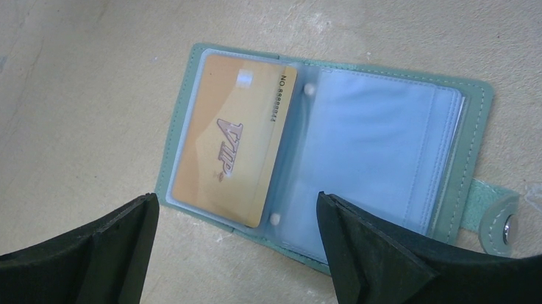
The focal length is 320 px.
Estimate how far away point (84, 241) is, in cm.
9.3
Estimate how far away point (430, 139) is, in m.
0.140
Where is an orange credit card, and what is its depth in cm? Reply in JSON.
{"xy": [221, 181], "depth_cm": 17.4}
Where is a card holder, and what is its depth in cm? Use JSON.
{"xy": [382, 135], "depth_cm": 14.8}
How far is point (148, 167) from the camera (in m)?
0.215
